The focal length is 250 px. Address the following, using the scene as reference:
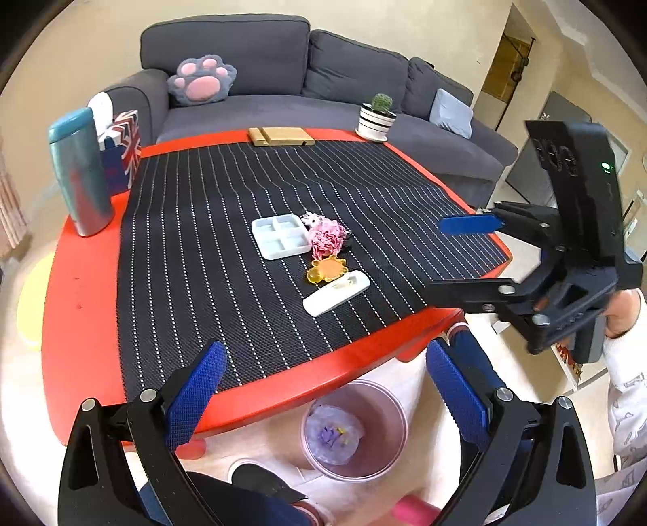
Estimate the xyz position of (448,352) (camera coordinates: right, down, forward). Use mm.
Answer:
(52, 33, 93)

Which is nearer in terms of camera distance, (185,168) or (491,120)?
(185,168)

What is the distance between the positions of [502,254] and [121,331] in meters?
0.570

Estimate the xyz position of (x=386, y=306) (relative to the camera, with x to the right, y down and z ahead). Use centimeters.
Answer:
(6.2, 3.3, 24.7)

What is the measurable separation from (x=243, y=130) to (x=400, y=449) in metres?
0.746

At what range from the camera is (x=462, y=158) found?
110.3 centimetres

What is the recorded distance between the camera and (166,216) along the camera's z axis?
25.1 cm

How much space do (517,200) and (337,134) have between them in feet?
9.636

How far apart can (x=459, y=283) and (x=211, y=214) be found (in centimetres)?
27.1

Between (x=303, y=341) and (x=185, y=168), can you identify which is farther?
(x=185, y=168)

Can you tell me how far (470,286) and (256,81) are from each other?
121.3 centimetres

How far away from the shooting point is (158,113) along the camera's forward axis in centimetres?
49.8

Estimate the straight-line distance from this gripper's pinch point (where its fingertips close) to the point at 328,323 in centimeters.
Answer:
9.1

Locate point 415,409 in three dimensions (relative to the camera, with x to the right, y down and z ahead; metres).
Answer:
(0.269, 0.405, 0.631)

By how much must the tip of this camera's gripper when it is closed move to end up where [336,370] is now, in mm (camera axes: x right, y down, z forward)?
(9, 45, 63)

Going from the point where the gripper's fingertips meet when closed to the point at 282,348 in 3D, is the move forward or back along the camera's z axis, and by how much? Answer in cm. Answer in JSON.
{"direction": "forward", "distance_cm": 6.5}

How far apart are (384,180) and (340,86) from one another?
0.976 meters

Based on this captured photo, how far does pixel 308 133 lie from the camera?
1.724ft

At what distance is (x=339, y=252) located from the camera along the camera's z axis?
0.920ft

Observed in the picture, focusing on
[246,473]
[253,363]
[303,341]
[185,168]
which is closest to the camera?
[253,363]

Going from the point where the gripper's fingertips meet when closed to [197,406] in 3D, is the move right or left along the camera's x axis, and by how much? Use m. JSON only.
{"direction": "left", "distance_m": 0.049}

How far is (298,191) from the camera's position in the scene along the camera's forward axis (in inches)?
13.04

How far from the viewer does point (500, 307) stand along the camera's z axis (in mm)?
105

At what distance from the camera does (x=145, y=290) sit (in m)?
0.194

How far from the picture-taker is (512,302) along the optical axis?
100 millimetres

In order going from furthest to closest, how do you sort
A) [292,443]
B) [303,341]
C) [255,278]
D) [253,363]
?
[292,443]
[255,278]
[303,341]
[253,363]

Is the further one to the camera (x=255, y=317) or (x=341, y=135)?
(x=341, y=135)
